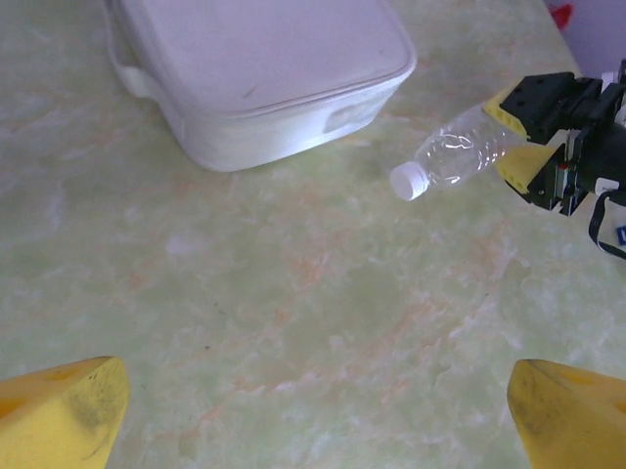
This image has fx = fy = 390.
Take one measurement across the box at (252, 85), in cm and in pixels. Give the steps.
True span ≈ 23.7 cm
Edge pixels: (125, 85), (398, 85)
Apparent span = 398 − 125 = 273 px
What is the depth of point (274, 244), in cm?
35.3
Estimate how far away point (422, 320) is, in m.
0.374
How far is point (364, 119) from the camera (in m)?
0.393
